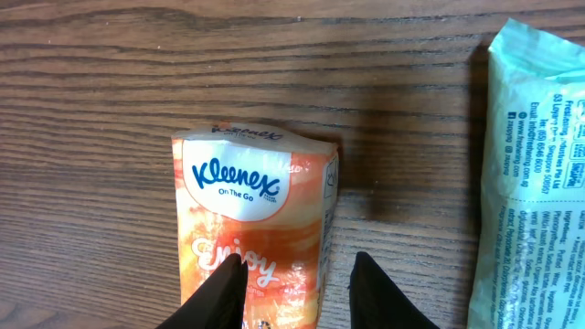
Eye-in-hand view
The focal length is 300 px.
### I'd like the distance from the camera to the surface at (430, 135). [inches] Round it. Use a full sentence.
The range from the camera to the surface at (430, 135) is 4 in.

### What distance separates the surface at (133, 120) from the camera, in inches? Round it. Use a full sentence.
The z-distance from the camera to the surface at (133, 120) is 5 in.

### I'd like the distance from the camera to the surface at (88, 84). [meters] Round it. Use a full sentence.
The range from the camera to the surface at (88, 84) is 0.13 m.

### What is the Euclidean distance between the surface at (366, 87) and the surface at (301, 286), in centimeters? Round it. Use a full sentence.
A straight line from the surface at (366, 87) to the surface at (301, 286) would be 7 cm long.

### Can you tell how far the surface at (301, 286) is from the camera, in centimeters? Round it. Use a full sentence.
The surface at (301, 286) is at a depth of 10 cm.

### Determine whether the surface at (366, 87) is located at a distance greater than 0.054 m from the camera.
Yes

